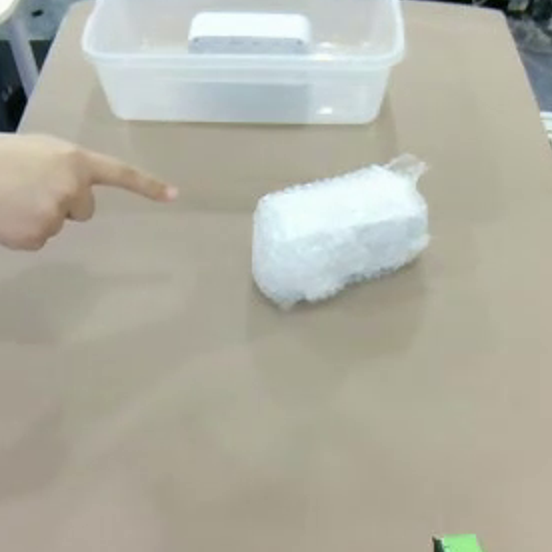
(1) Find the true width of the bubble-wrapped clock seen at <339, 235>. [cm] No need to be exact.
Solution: 9 cm
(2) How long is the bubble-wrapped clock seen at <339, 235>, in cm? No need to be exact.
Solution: 15 cm
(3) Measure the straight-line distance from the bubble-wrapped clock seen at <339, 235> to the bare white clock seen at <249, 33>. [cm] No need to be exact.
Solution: 30 cm
